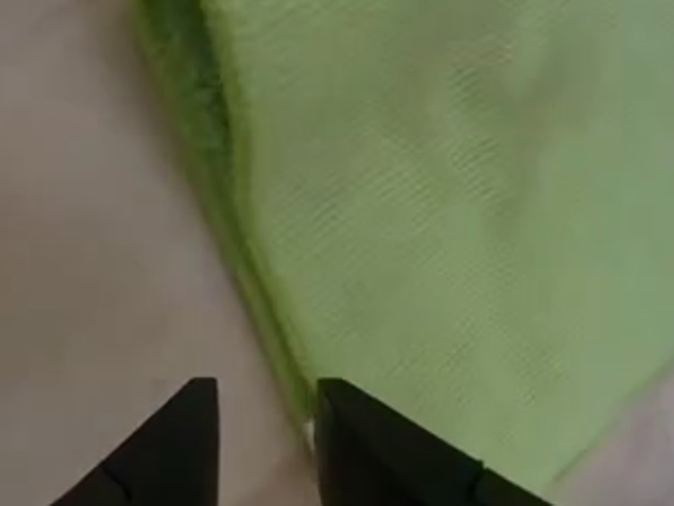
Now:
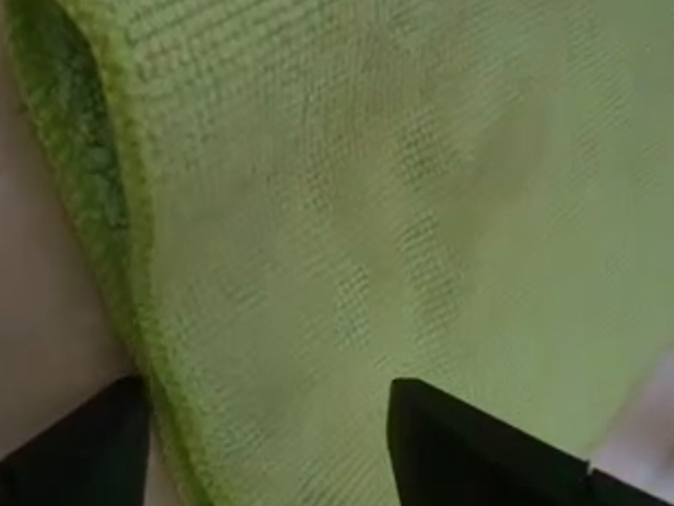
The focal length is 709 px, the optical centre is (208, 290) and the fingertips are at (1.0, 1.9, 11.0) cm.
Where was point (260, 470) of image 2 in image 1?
[349, 357]
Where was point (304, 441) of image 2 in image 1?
[385, 335]
